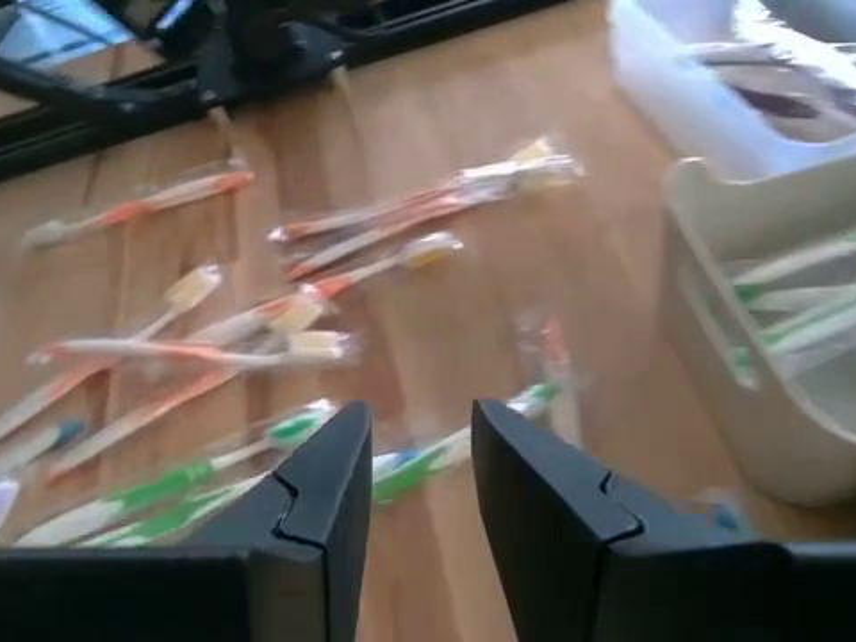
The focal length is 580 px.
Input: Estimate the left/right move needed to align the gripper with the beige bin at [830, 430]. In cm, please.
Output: right by 12.8
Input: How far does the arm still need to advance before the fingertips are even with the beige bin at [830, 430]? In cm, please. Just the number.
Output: 5.7
